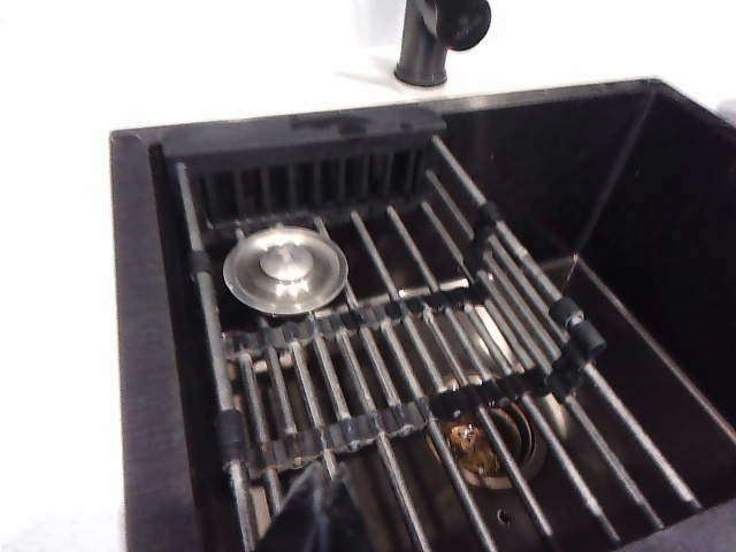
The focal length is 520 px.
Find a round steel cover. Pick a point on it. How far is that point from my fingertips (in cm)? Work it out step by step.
Where the fingertips would meet: pixel (326, 486), depth ≈ 9.5 cm
Round steel cover: pixel (282, 270), depth ≈ 36.1 cm
Forward = object depth - fingertip depth = 36.1 - 9.5 = 26.6 cm
Right of the fingertips ≈ -5.7 cm
Down from the fingertips ≈ -4.2 cm
Straight-line distance = √(forward² + right² + down²) = √(26.6² + (-5.7)² + (-4.2)²) = 27.5 cm
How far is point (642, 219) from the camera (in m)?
0.530
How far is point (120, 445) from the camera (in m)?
0.213
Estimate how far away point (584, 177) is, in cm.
54.0
